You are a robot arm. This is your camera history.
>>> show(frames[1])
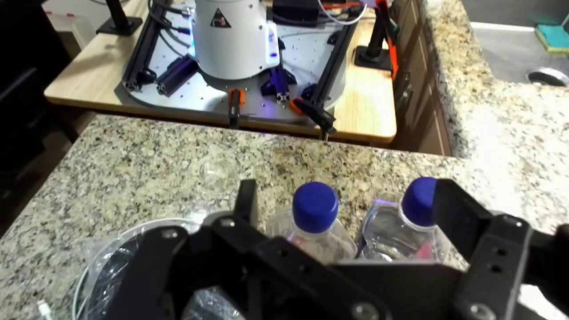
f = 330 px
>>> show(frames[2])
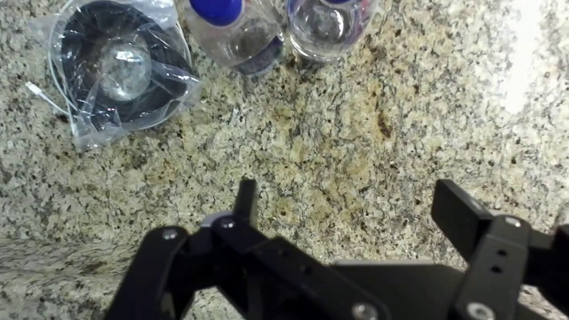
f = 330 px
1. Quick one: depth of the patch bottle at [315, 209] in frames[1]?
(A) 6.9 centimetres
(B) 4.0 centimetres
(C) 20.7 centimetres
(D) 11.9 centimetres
C
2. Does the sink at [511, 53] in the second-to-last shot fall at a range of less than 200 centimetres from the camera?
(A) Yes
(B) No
A
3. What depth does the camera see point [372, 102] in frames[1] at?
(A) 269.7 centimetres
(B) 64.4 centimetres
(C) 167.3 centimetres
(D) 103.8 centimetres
B
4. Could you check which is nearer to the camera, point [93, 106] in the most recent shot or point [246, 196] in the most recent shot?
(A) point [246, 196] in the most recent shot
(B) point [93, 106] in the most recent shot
A
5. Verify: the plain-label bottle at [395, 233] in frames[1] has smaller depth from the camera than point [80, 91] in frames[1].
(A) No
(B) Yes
B
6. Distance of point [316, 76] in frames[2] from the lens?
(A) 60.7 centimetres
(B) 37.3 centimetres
B
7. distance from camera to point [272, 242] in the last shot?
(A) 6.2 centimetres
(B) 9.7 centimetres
B
